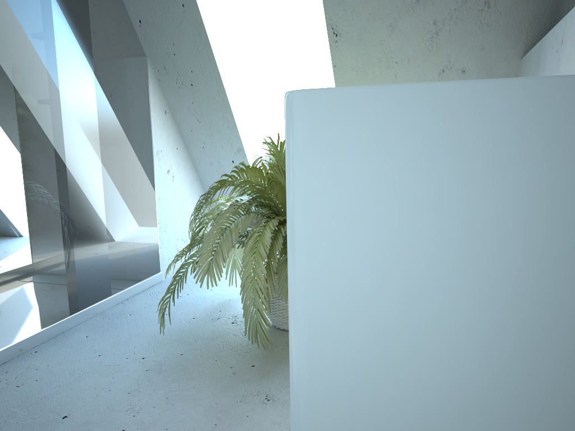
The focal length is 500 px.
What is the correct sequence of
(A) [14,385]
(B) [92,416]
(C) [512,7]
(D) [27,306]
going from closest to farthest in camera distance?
1. (B) [92,416]
2. (A) [14,385]
3. (D) [27,306]
4. (C) [512,7]

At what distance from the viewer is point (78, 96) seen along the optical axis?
7.82 ft

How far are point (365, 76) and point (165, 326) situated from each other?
1.65 m

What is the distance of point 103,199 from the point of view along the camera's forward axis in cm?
257

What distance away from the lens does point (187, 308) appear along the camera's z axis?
2606 mm

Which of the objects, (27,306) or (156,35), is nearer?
(27,306)

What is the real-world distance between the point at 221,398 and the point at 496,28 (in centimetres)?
204

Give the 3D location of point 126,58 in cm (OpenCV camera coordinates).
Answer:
(-88, -86, 272)

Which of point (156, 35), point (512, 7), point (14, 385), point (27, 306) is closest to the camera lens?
point (14, 385)

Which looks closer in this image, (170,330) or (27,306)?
(27,306)

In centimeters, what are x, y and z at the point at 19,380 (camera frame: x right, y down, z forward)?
(-100, 62, 186)

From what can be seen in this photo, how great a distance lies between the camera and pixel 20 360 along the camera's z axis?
2036mm

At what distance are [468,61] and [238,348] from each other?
5.85 feet

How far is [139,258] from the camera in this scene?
9.50ft

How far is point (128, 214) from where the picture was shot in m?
2.78

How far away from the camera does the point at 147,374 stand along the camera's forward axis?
189cm

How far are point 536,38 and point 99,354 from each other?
2427 mm

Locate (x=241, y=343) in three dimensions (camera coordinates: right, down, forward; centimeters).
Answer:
(-20, 55, 215)

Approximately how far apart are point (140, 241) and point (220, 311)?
707 millimetres

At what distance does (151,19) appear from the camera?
274 cm

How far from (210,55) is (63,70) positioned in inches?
32.7

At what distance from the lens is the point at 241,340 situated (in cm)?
219
